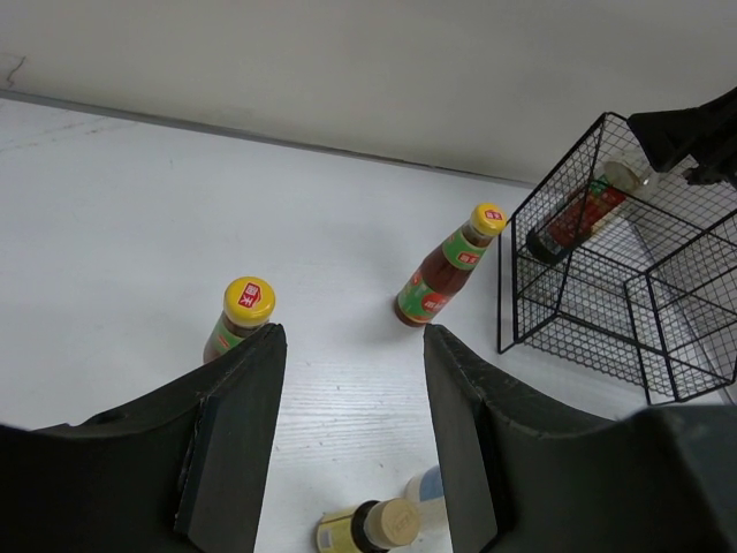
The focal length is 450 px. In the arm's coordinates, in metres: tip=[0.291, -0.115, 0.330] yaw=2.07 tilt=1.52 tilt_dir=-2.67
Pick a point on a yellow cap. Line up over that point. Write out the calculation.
Yellow cap: at (235, 319)
Going straight down, the gripper lands at: (245, 503)
Offset right in the picture ≈ -0.038 m
Offset up in the picture ≈ 0.077 m
Picture right, in the arm's axes = (cos(yaw), sin(yaw)) = (cos(2.07), sin(2.07)) = (-0.479, 0.878)
Picture up, in the arm's axes = (-sin(yaw), cos(yaw)) = (-0.878, -0.479)
Move = offset right × picture right + offset up × picture up = -0.038 × (-0.479, 0.878) + 0.077 × (-0.878, -0.479) = (-0.049, -0.070) m
New position = tip + move = (0.291, -0.115) + (-0.049, -0.070) = (0.242, -0.185) m
Length of the move = √((-0.049)² + (-0.070)²) = 0.085 m
Lined up already (within 0.02 m)? 0.085 ≥ 0.02, so no
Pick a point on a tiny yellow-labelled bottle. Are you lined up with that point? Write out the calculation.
Tiny yellow-labelled bottle: at (363, 528)
Going straight down, the gripper lands at: (245, 503)
Offset right in the picture ≈ 0.073 m
Offset up in the picture ≈ -0.029 m
Picture right, in the arm's axes = (cos(yaw), sin(yaw)) = (cos(2.07), sin(2.07)) = (-0.479, 0.878)
Picture up, in the arm's axes = (-sin(yaw), cos(yaw)) = (-0.878, -0.479)
Move = offset right × picture right + offset up × picture up = 0.073 × (-0.479, 0.878) + (-0.029) × (-0.878, -0.479) = (-0.010, 0.078) m
New position = tip + move = (0.291, -0.115) + (-0.010, 0.078) = (0.281, -0.037) m
Length of the move = √((-0.010)² + 0.078²) = 0.079 m
Lined up (within 0.02 m)? 0.079 ≥ 0.02, so no
